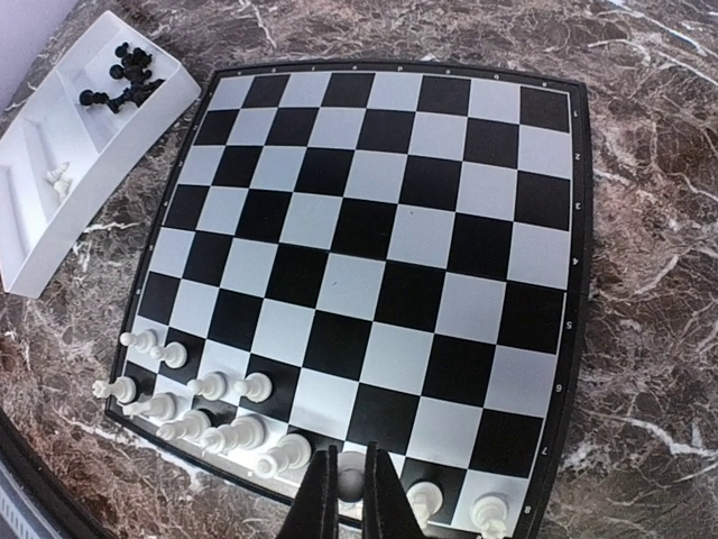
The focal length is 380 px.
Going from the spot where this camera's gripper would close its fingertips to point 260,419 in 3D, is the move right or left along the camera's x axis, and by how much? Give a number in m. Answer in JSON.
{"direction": "left", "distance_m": 0.048}

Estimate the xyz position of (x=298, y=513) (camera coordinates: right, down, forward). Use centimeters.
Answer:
(-1.0, 4.7, 6.4)

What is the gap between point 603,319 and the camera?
0.179 m

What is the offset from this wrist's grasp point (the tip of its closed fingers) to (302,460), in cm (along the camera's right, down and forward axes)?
(-2.4, 4.4, 8.4)

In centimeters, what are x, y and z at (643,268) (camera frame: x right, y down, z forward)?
(17.1, -0.1, 17.8)

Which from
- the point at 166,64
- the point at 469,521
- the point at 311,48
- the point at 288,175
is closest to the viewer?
the point at 469,521

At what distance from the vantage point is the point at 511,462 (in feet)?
0.525

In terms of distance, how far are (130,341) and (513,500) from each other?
0.755 ft

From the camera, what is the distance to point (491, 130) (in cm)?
20.4

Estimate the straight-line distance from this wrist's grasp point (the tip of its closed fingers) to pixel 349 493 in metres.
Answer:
0.012

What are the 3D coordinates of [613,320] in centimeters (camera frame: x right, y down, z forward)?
(14.6, 2.8, 17.7)

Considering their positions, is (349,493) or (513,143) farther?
(513,143)

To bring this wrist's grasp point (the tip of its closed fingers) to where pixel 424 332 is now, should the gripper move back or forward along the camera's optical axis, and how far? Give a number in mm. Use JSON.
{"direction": "forward", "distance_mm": 93}

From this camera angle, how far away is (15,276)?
26.2cm

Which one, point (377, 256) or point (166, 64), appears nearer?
point (377, 256)

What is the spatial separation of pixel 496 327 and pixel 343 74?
0.188 metres

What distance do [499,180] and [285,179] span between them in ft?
0.412

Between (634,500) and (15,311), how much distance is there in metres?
0.544

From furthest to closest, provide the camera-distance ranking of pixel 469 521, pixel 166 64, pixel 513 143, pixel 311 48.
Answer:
1. pixel 166 64
2. pixel 311 48
3. pixel 513 143
4. pixel 469 521

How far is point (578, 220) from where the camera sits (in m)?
0.180

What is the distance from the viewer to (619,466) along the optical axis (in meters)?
0.155

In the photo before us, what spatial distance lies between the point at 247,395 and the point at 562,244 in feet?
0.603

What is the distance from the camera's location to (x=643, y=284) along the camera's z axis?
176 mm

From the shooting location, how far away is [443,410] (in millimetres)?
174

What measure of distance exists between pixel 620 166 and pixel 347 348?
0.202 meters

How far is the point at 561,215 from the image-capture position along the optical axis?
0.600ft

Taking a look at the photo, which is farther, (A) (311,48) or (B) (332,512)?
(A) (311,48)
